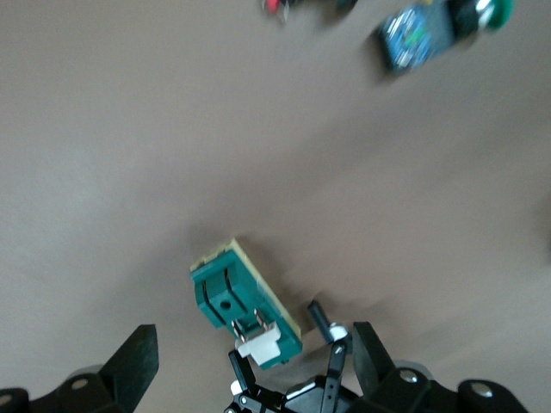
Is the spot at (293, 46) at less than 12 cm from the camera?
No.
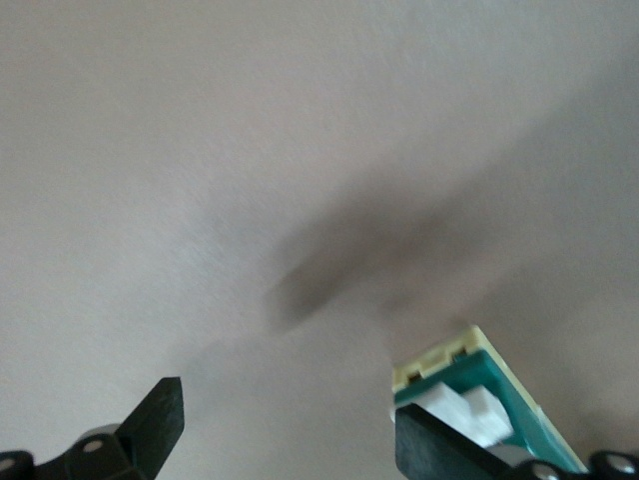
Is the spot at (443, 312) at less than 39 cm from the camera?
Yes.
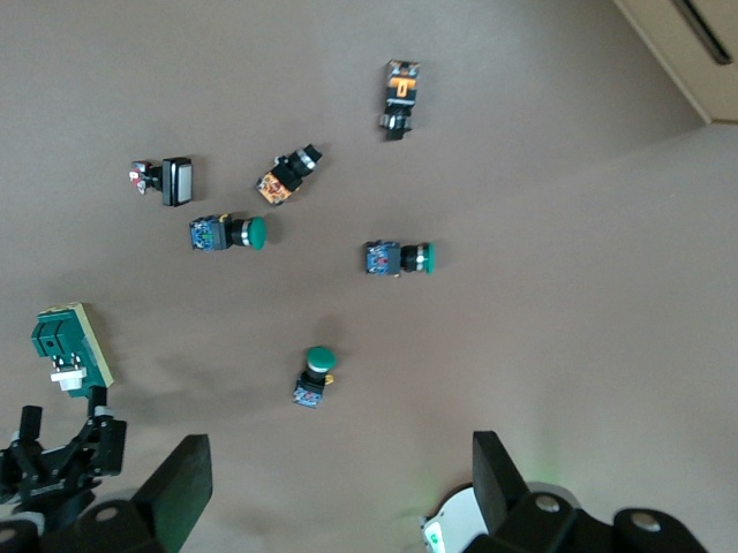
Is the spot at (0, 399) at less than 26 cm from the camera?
No.
